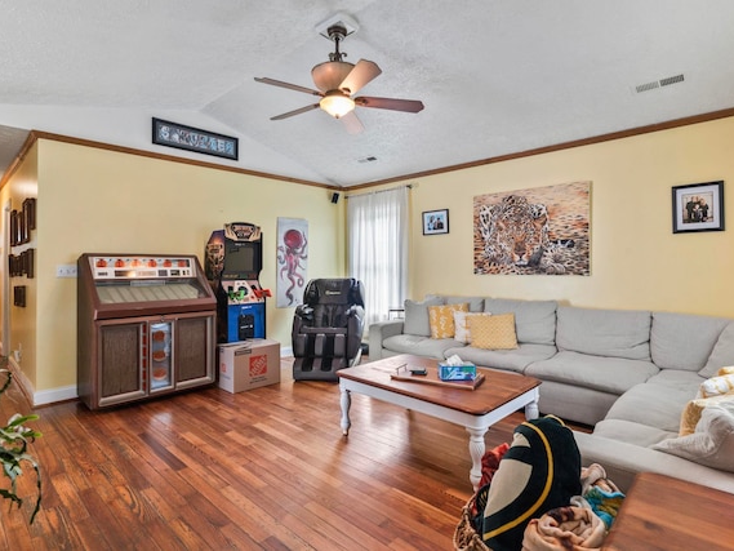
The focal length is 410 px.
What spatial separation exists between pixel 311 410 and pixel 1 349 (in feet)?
16.1

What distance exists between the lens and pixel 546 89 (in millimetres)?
3232

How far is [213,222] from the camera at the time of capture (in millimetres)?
4761

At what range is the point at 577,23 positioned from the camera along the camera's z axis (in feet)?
8.29

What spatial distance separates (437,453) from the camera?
270 cm

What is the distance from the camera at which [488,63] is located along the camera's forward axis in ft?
9.87

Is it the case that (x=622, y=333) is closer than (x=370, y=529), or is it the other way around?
(x=370, y=529)

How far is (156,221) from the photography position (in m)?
4.29

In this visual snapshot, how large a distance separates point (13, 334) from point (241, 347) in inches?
117

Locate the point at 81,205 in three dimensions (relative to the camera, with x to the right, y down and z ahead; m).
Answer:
(-2.65, -0.65, 3.81)

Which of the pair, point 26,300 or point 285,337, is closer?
point 26,300

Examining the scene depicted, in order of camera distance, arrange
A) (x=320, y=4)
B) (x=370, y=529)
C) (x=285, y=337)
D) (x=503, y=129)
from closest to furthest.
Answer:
(x=370, y=529), (x=320, y=4), (x=503, y=129), (x=285, y=337)

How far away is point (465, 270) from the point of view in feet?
15.9

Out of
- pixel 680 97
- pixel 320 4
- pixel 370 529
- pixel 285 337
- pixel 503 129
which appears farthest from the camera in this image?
pixel 285 337

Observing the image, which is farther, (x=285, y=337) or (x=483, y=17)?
(x=285, y=337)

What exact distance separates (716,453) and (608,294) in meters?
2.70

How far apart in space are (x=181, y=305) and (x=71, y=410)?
1.22 meters

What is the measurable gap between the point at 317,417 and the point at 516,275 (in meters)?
2.54

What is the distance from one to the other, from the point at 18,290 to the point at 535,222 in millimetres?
5432

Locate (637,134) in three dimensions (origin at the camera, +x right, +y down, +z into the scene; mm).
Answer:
(2378, -1233, 3592)

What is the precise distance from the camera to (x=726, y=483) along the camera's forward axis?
1.30m

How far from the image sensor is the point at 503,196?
4474mm

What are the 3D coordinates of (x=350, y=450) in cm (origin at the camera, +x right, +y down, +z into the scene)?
(-11, 117, 273)
